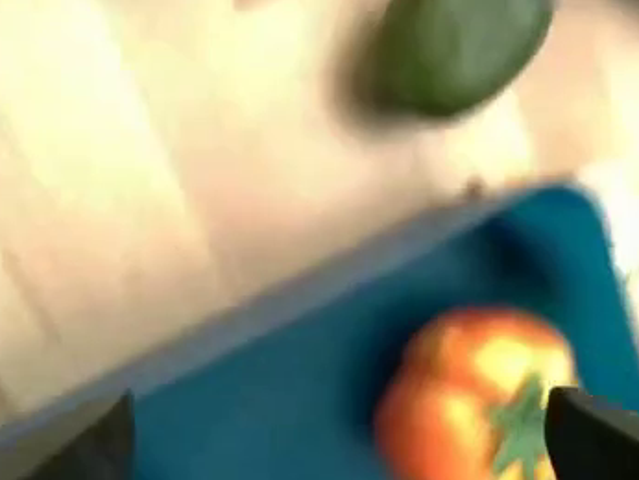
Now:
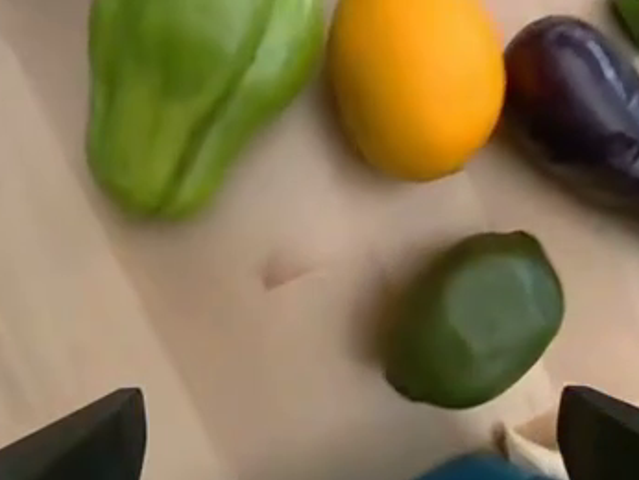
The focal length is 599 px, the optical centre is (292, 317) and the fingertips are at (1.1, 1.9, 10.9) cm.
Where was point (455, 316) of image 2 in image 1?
out of view
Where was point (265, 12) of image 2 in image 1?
out of view
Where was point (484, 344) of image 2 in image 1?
[483, 24]
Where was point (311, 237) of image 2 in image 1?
out of view
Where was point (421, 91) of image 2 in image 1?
out of view
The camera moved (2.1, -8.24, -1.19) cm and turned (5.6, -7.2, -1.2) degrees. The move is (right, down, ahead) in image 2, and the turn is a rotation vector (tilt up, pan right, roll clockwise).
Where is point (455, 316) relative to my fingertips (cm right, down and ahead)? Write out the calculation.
Match in image 1: out of view, so can't triangulate
Estimated depth ≈ 20.5 cm
Right of the camera = (x − centre x) × depth / focal length = (455 − 292) × 20.5 / 599 = 5.6 cm
Down from the camera = (y − centre y) × depth / focal length = (316 − 317) × 20.5 / 599 = 0.0 cm
From the fingertips = (right, down, depth) − fingertips = (5.6, 0.0, 20.5) − (1.1, 1.9, 10.9) = (4.5, -1.9, 9.6) cm
Between the fingers? no
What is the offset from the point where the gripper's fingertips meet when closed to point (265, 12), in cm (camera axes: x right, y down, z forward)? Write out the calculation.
Match in image 1: out of view, so can't triangulate
Estimated depth ≈ 17.6 cm
Right of the camera = (x − centre x) × depth / focal length = (265 − 292) × 17.6 / 599 = -0.8 cm
Down from the camera = (y − centre y) × depth / focal length = (12 − 317) × 17.6 / 599 = -9.0 cm
From the fingertips = (right, down, depth) − fingertips = (-0.8, -9.0, 17.6) − (1.1, 1.9, 10.9) = (-1.9, -10.9, 6.7) cm
Between the fingers? no
